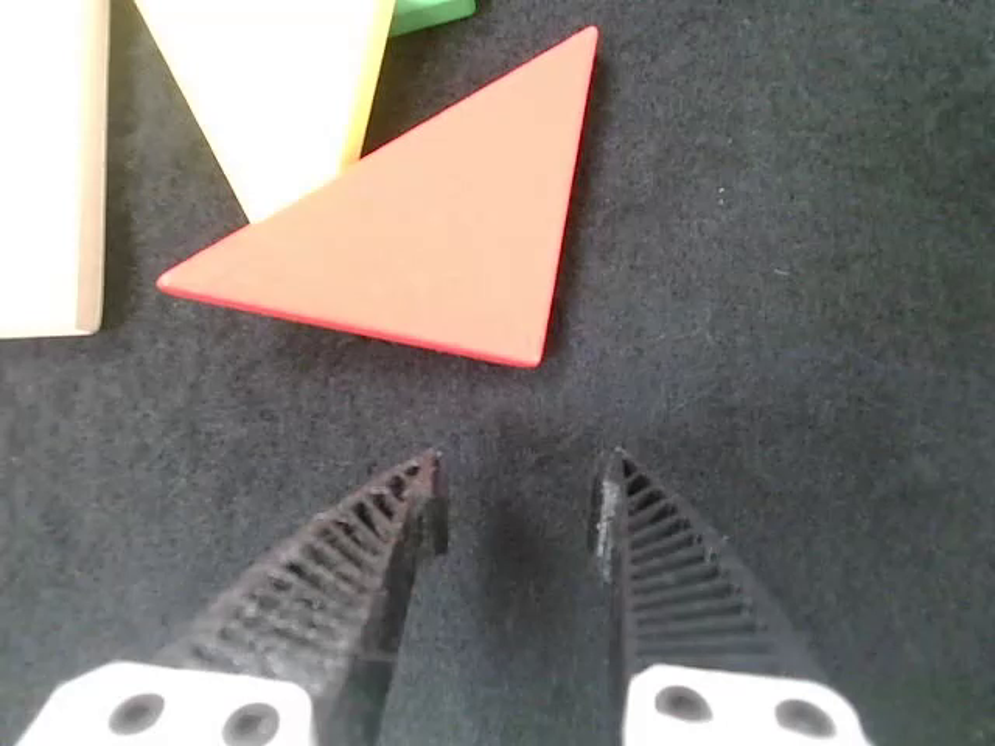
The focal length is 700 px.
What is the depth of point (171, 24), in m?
0.145
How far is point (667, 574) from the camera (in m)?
0.095
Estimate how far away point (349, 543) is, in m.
0.101
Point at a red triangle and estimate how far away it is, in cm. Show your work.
Position in the image: (429, 244)
Endpoints: (374, 152), (496, 361)
Size in the image = √((496 - 374)² + (361 - 152)²) = 242 px
Real size ≈ 4.5 cm
Depth = focal length × real size / size in the image = 700 × 4.5 / 242 = 13.0 cm
